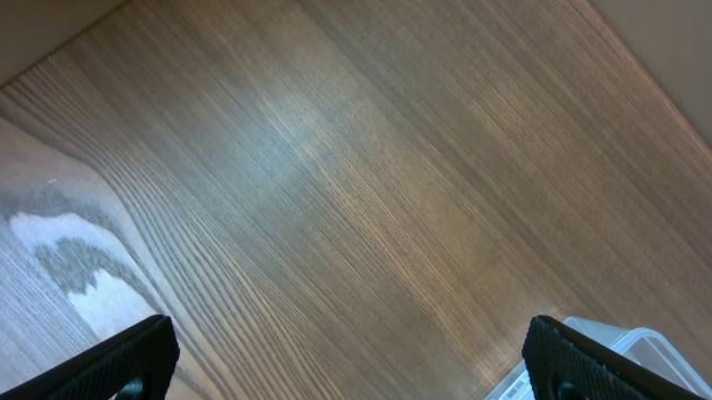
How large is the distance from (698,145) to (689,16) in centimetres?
15.0

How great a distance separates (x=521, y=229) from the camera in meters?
0.407

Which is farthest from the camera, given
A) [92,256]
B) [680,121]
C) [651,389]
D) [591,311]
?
[680,121]

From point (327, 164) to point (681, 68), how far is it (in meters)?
0.410

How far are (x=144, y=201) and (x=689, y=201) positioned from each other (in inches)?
23.93

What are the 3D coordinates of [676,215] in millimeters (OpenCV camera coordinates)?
(370, 18, 424)

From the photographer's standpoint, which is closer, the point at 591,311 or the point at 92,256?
the point at 92,256

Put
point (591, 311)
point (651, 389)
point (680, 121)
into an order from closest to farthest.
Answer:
point (651, 389), point (591, 311), point (680, 121)

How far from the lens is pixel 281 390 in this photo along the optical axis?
1.219 ft

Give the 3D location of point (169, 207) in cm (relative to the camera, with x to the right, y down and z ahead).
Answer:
(-19.2, 0.8, 37.8)

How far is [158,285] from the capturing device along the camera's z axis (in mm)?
371

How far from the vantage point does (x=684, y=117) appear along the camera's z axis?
1.426 feet

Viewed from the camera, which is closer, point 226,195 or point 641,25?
point 226,195

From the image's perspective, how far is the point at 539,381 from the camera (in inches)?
3.50

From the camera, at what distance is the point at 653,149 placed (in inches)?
16.88

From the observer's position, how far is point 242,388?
0.369 m

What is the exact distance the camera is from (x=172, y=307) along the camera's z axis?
370 mm

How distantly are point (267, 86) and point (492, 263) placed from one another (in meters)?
0.311

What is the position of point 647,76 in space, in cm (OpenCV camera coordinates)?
(34.6, -14.6, 43.6)

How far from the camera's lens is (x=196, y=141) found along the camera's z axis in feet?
1.268

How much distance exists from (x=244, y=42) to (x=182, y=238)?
219 mm

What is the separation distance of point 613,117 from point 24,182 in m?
0.643

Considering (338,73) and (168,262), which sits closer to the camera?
(168,262)
